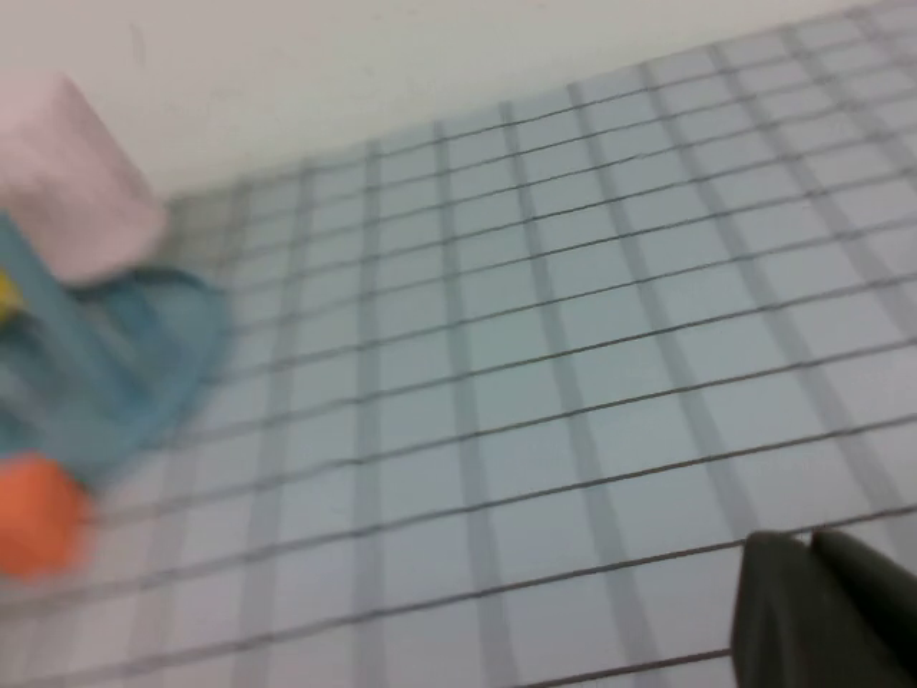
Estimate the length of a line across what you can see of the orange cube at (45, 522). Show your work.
True span ≈ 5.1 cm
Opposite edges: (45, 459), (45, 575)
Apparent span = 575 - 459 = 116 px
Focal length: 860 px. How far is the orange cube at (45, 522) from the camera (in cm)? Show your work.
Distance from the camera = focal length × true span / apparent span = 860 × 5.1 / 116 = 37.8 cm
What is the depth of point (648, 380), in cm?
36.6
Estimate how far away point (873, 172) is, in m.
0.433
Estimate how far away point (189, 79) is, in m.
0.554
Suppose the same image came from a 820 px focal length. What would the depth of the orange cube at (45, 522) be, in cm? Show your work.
Distance from the camera = focal length × true span / apparent span = 820 × 5.1 / 116 = 36.1 cm
